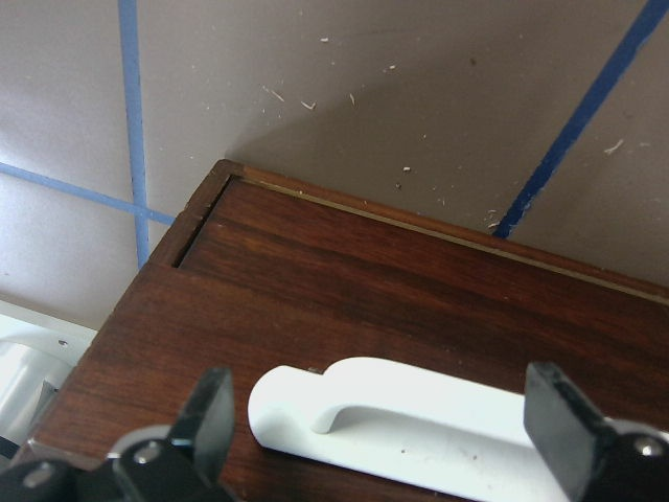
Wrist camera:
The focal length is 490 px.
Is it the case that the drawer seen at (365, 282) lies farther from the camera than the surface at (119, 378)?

Yes.

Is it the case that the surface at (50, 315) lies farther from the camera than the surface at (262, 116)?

Yes.

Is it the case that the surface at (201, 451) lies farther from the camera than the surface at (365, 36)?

No.

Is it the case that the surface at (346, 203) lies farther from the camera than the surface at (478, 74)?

Yes.

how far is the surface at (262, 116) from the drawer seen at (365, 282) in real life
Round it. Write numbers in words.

Eleven centimetres.

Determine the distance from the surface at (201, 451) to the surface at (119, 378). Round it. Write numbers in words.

Nine centimetres.

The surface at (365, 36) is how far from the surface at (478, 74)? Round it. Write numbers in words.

Six centimetres.

